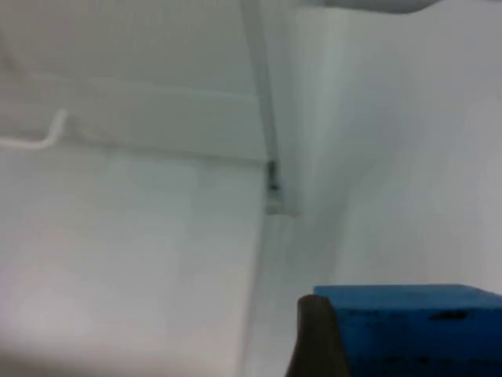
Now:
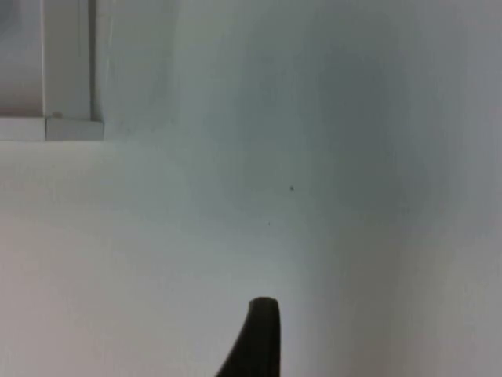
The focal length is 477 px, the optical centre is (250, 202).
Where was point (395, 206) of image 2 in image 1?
out of view
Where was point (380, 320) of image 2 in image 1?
out of view
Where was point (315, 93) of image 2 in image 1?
out of view
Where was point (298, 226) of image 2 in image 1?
out of view
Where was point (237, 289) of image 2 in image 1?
out of view
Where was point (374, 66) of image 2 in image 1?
out of view
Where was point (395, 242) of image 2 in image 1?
out of view
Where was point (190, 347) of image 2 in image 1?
out of view
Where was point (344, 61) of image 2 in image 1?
out of view
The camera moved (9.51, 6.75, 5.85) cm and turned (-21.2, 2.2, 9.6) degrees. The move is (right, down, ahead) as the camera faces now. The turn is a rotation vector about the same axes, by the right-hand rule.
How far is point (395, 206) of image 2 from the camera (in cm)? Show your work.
Same point in image 1: out of view, so can't triangulate
Depth by eye ≈ 30.8 cm
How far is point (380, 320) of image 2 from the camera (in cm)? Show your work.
Same point in image 1: out of view, so can't triangulate
Depth by eye ≈ 31.0 cm
